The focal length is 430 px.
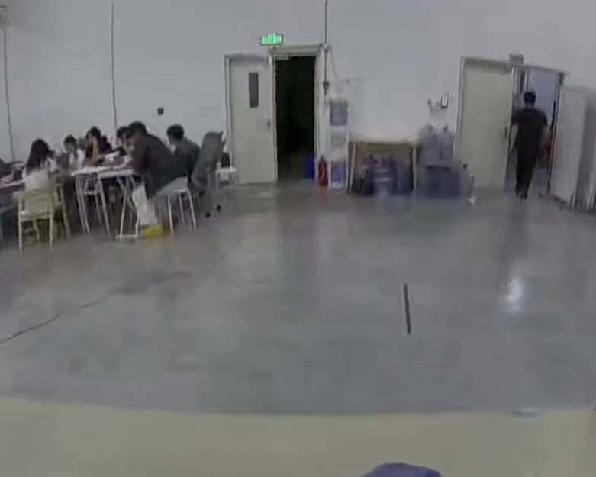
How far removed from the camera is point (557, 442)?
0.814m

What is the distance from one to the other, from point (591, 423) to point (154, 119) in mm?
7250

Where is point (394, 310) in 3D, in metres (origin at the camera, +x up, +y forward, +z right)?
(-0.458, 2.725, 0.622)

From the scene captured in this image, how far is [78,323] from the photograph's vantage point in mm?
2783

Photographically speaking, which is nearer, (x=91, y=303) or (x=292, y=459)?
(x=292, y=459)

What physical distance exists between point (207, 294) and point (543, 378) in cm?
229.3

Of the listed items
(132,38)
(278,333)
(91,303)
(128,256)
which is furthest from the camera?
(132,38)

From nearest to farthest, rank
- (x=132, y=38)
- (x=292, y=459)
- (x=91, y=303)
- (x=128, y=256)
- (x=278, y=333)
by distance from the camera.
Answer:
(x=292, y=459)
(x=278, y=333)
(x=91, y=303)
(x=128, y=256)
(x=132, y=38)

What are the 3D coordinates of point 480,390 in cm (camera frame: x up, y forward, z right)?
(-69.8, 180.6, 84.3)

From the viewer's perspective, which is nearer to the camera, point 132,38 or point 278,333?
point 278,333

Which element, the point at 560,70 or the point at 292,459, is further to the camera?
the point at 560,70

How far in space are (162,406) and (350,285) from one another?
1.692 metres

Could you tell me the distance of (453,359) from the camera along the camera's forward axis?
210.1 cm

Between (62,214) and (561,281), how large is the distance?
544.3cm

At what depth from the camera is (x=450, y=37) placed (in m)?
6.012

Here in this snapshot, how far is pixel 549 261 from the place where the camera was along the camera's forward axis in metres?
3.564

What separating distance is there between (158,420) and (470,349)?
1.745 m

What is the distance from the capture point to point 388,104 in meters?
6.451

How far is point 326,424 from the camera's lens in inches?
38.96

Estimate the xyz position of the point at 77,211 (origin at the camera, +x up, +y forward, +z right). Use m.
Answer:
(0.455, 5.425, -2.936)

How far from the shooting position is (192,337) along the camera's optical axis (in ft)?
8.220

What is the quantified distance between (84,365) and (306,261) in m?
2.006

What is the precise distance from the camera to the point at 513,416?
0.934 meters
